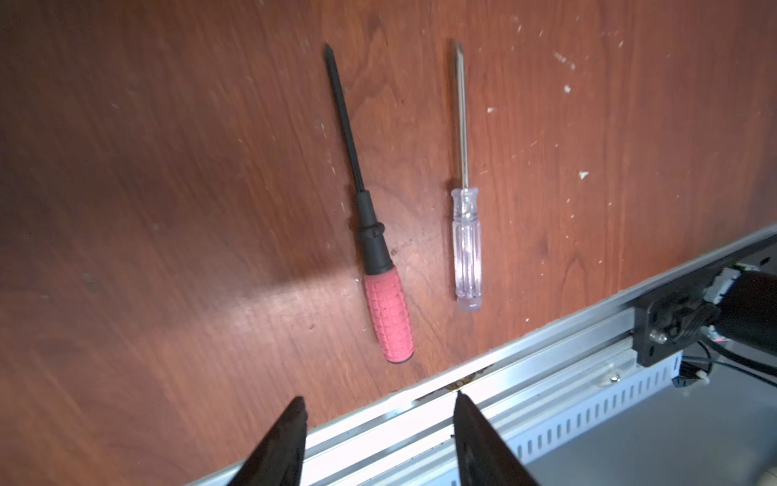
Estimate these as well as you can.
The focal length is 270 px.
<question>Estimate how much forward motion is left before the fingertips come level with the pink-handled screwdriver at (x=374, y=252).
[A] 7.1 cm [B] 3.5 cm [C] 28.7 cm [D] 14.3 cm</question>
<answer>[A]</answer>
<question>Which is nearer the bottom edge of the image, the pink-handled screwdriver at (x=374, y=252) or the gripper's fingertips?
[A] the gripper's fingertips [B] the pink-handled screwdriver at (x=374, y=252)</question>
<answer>[A]</answer>
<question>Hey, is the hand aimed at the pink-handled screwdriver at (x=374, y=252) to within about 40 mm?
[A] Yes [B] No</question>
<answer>[A]</answer>
